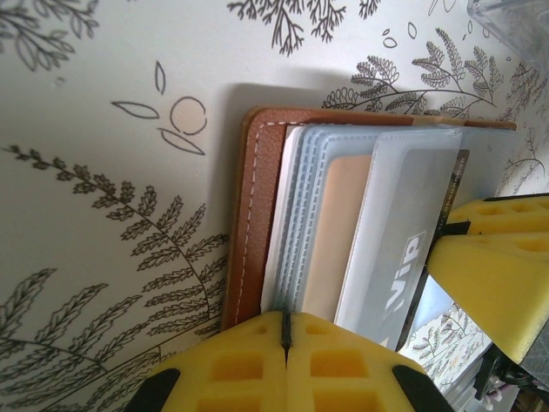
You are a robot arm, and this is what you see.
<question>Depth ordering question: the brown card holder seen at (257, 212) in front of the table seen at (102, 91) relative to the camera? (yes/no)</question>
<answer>No.</answer>
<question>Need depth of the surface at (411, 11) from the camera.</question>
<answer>9.3 cm.</answer>
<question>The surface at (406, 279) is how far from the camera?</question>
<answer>12.7 cm.</answer>
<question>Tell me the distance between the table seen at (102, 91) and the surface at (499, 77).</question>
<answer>15.6 cm.</answer>
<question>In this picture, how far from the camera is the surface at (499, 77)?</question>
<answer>14.2 cm.</answer>
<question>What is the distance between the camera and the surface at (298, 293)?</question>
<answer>8.8 cm.</answer>
